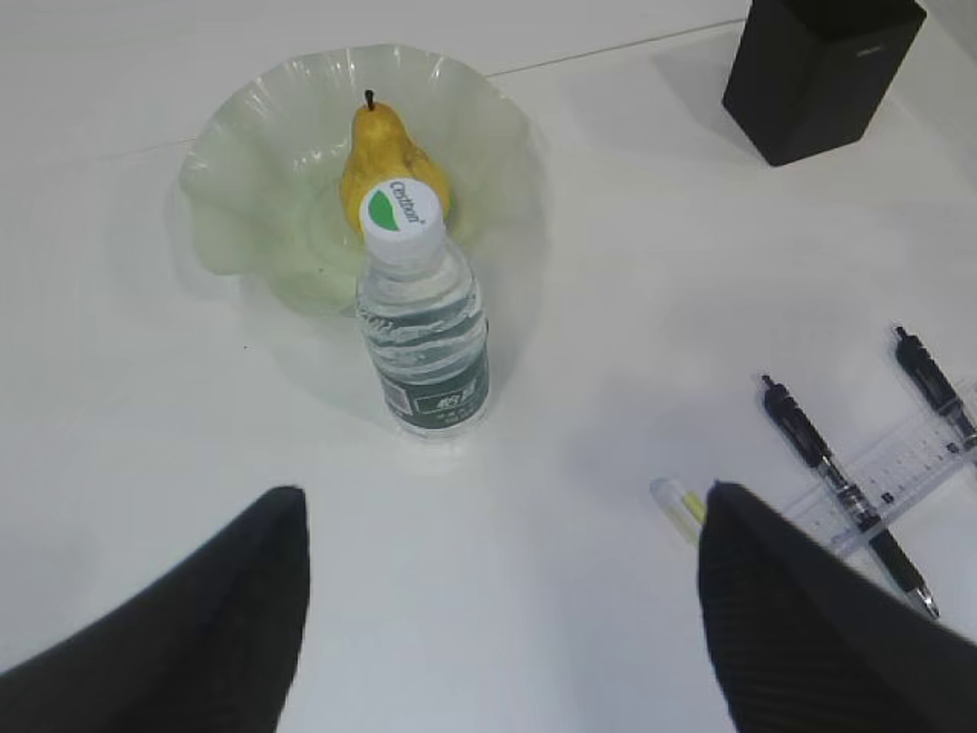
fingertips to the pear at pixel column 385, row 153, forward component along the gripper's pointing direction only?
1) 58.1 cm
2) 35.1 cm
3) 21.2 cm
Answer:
2
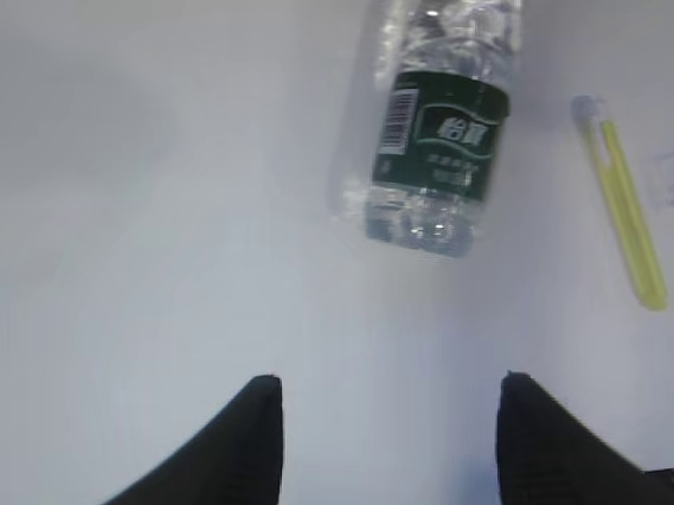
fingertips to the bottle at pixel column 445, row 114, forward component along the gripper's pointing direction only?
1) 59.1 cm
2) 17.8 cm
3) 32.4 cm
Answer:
2
